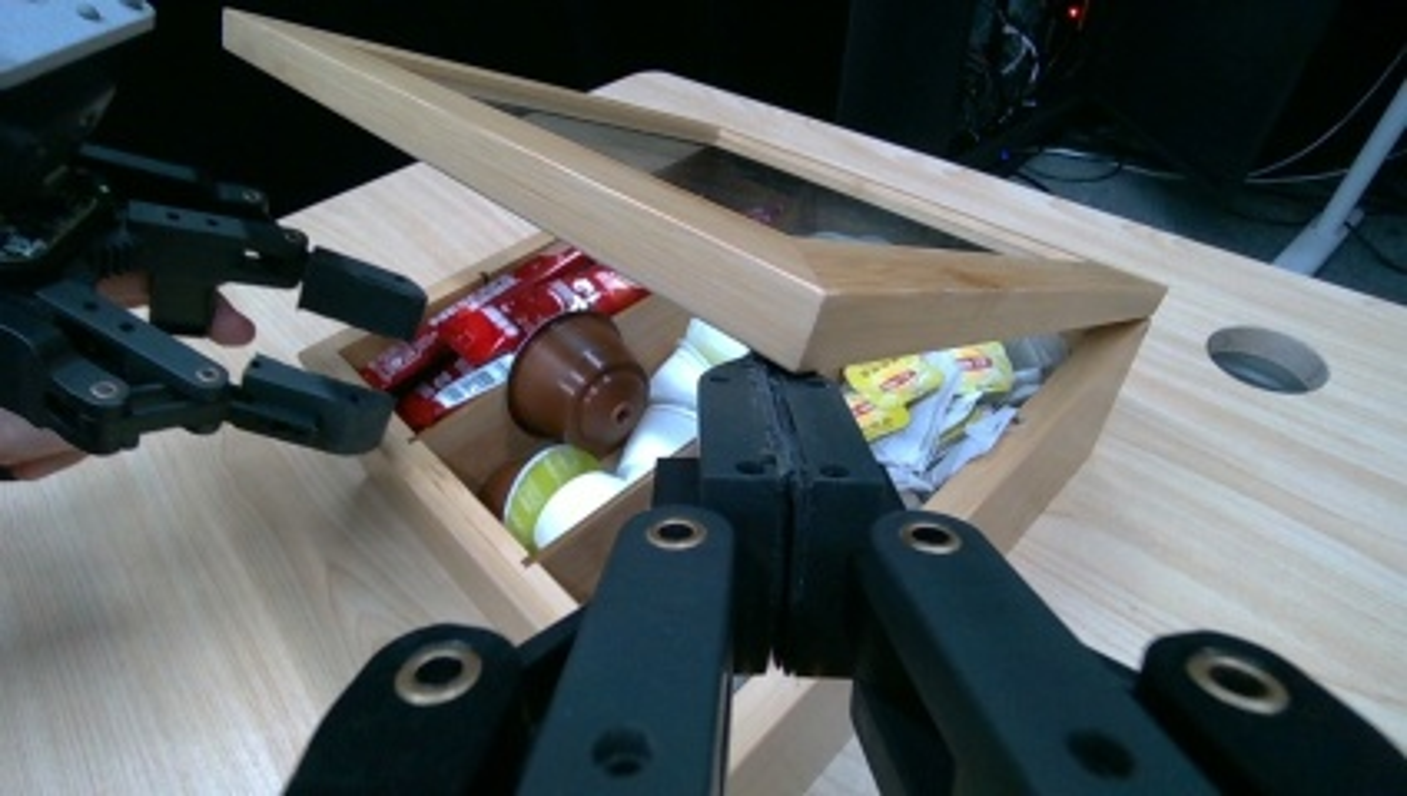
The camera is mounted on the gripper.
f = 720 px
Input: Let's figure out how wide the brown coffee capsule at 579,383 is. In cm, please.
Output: 4.6 cm
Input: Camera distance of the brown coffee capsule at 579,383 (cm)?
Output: 24.6 cm
